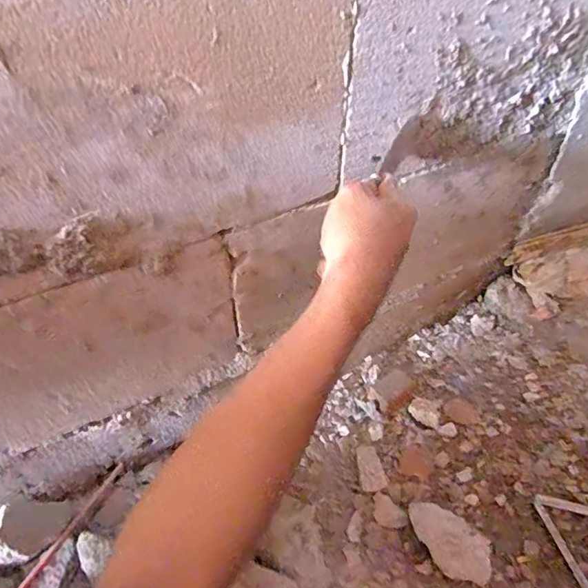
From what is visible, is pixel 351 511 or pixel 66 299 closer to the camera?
pixel 66 299

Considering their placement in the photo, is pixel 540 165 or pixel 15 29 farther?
pixel 540 165

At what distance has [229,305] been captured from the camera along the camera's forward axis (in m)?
0.52

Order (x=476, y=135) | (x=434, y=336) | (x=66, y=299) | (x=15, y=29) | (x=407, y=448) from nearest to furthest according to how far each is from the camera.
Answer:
1. (x=15, y=29)
2. (x=66, y=299)
3. (x=476, y=135)
4. (x=407, y=448)
5. (x=434, y=336)

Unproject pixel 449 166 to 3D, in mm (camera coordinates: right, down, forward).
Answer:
(178, -144, 546)

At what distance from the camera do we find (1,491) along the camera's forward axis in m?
0.54

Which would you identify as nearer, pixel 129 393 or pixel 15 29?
pixel 15 29

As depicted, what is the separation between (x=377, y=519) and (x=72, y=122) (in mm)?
563

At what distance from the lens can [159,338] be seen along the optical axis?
1.658ft

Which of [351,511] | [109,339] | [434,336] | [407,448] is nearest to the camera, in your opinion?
[109,339]

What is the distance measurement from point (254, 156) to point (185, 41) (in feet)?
0.34

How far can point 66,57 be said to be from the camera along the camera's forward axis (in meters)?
0.30

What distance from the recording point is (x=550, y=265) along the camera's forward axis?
789 millimetres

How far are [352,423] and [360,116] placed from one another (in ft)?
1.49

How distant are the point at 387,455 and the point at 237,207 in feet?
1.44

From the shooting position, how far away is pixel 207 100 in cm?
36.2

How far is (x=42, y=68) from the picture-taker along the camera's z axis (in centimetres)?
30.0

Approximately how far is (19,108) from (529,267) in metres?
0.74

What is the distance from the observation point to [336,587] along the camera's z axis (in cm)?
55.6

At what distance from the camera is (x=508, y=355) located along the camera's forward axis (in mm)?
780

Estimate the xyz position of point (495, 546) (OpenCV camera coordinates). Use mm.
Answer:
(267, 333, 598)

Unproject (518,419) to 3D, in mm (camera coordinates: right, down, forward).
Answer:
(348, 195, 712)

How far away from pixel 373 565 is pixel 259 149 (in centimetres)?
50.9
